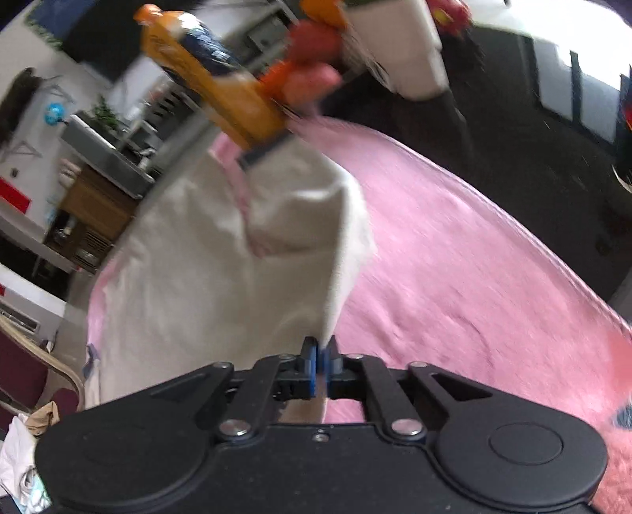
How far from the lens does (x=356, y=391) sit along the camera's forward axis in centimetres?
9.4

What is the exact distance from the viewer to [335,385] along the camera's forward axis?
0.310ft

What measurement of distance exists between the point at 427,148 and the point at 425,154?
0.011 m

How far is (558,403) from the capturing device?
0.137 meters

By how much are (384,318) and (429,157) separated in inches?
7.65

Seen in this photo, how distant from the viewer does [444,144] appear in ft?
0.987

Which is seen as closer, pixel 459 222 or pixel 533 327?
pixel 533 327

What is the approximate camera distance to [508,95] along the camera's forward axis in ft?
0.889

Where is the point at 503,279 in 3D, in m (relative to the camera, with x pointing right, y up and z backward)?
(0.145, -0.004, -0.204)

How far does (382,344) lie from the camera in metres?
0.240

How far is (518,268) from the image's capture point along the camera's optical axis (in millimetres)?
199

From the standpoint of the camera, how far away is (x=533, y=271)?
19.0 centimetres

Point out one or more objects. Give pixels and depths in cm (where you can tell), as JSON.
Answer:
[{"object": "white pot", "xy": [399, 47]}, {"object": "orange bottle", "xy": [209, 79]}, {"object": "blanket", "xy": [454, 269], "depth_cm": 23.2}]

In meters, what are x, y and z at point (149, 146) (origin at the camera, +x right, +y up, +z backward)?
(-1.377, 1.018, -1.889)

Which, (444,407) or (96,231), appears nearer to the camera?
(444,407)

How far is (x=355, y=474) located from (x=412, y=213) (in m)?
0.271

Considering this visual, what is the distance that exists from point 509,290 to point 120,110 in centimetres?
261.4

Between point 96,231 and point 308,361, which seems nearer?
point 308,361
